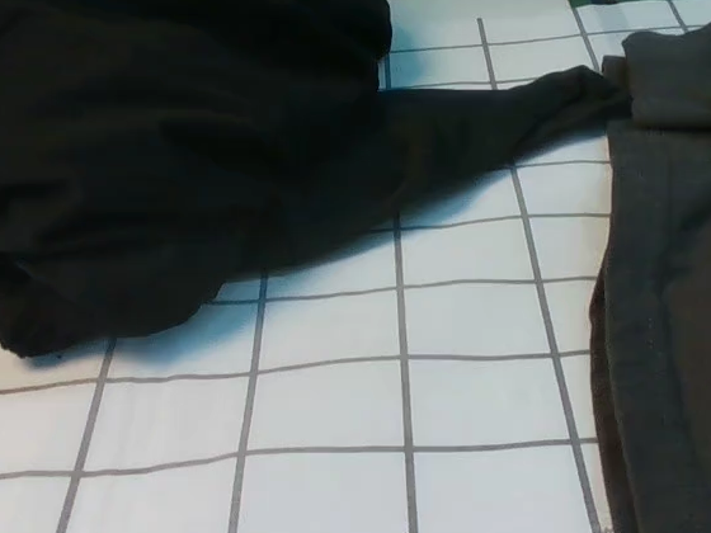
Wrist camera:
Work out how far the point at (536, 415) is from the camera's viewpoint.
Approximately 0.341 metres.
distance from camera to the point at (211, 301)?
Approximately 0.405 metres.
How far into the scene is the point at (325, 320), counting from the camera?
Approximately 0.391 metres.
